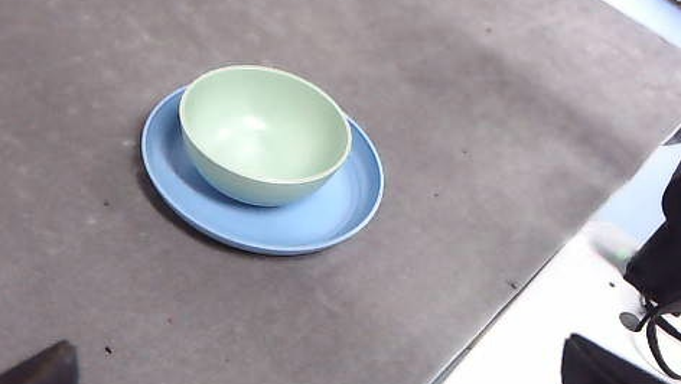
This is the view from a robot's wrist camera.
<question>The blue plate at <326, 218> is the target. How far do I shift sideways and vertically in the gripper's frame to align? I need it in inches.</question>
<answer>right 0.1 inches and down 5.1 inches</answer>
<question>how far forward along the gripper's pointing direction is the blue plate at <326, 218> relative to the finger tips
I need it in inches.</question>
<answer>15.1 inches</answer>
